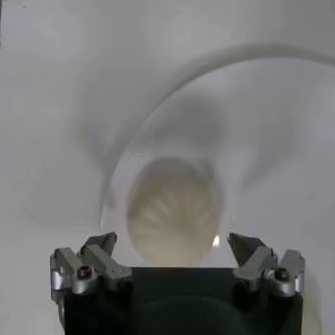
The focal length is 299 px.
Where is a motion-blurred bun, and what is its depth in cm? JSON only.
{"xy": [171, 212], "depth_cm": 28.1}
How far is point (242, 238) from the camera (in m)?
0.210
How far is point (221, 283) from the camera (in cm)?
15.2
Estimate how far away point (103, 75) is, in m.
0.283
